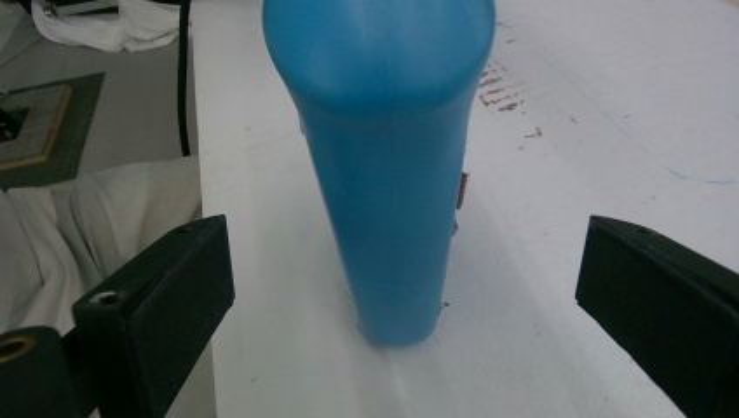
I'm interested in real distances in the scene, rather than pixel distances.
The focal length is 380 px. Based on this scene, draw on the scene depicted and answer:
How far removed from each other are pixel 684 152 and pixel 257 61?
13.97 inches

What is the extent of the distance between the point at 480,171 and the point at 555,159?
54 millimetres

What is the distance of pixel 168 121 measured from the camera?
1339 mm

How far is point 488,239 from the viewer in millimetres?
229

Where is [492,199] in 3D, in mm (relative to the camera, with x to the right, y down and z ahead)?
(80, -6, 246)

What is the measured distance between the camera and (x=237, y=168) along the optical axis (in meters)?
0.282

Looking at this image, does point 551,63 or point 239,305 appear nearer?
point 239,305

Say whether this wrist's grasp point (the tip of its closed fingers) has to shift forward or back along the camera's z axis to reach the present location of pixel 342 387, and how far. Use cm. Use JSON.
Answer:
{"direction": "forward", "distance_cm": 7.5}

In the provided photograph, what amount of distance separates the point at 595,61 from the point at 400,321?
11.76 inches

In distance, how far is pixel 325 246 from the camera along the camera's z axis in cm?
23.6

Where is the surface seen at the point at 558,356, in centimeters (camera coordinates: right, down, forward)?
(9.4, 7.4, 18.8)

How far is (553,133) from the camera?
0.910ft

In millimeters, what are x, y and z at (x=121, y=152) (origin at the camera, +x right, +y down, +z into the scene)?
(-829, -188, 1258)

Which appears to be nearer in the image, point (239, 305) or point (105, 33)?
point (239, 305)

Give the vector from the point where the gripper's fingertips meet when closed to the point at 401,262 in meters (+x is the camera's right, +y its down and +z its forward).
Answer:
(0.002, 0.011, 0.009)

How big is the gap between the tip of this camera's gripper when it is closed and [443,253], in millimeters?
27

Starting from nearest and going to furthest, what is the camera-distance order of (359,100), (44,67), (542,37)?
(359,100), (542,37), (44,67)

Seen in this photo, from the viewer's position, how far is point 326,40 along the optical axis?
0.072 metres

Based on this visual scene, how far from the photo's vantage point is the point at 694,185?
0.790 feet

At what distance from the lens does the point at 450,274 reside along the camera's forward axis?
0.716 ft

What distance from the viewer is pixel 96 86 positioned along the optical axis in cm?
148.8

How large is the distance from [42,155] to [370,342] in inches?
59.82

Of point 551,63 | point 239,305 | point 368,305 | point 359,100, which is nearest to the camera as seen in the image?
point 359,100

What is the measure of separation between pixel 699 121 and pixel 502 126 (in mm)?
140

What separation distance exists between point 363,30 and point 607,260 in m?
0.074

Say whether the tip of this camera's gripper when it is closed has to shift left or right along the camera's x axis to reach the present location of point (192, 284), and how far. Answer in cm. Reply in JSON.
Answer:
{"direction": "left", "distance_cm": 4.5}

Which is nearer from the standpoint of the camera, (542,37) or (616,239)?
(616,239)
